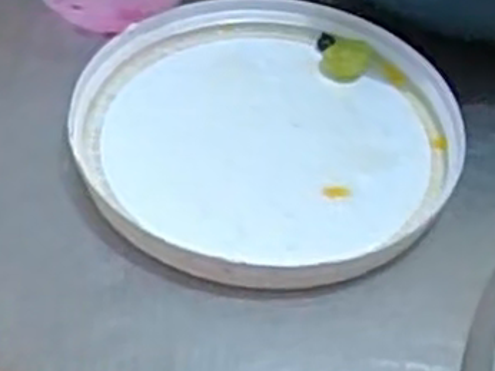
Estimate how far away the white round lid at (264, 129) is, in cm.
54.8
